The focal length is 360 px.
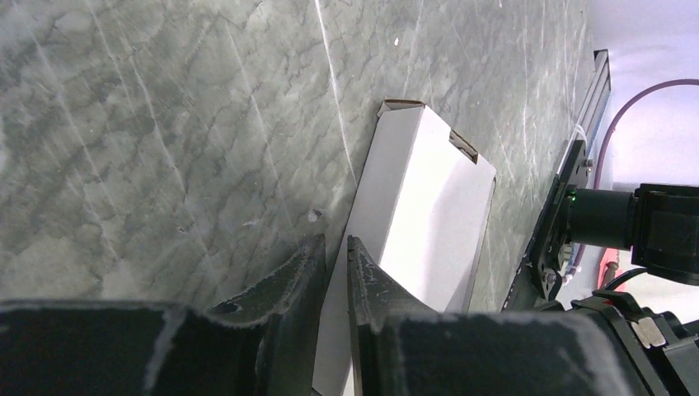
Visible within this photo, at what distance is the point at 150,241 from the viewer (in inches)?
4.18

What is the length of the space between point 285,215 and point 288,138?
0.030m

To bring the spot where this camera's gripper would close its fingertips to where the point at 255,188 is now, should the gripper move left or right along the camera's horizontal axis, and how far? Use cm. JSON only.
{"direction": "left", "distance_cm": 2.8}

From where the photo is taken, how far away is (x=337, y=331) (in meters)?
0.149

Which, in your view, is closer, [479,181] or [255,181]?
[255,181]

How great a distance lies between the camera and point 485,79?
25.4cm

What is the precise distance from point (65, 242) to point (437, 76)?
0.191m

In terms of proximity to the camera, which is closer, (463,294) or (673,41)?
(463,294)

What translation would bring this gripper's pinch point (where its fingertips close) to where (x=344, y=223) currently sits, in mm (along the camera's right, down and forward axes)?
(4, -6, 15)

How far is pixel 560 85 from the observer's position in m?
0.380

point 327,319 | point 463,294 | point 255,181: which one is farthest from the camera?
point 463,294

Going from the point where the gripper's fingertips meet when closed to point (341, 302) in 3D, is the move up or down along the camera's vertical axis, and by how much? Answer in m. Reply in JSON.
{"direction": "down", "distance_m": 0.027}

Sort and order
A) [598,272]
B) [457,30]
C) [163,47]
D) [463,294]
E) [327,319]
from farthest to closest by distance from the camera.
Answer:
[598,272] → [457,30] → [463,294] → [327,319] → [163,47]

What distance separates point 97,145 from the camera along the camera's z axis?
9.5cm

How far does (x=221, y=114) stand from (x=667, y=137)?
71.1 centimetres

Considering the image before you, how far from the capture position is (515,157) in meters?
0.306

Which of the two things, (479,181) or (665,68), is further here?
(665,68)

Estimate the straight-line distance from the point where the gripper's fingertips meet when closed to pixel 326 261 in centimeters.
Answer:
1.3

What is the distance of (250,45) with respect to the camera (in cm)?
12.3

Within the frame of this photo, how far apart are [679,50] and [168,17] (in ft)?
2.101

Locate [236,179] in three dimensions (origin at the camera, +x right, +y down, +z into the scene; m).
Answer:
(-0.039, -0.007, 0.124)

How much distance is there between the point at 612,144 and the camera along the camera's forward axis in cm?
62.0

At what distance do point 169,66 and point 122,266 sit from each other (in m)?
0.060

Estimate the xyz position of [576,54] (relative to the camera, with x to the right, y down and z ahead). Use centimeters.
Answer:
(27.1, -17.4, 41.8)

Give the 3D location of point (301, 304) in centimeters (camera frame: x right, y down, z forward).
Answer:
(-1.1, 2.5, 8.5)

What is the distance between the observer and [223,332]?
0.041m

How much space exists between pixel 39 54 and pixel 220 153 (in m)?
0.050
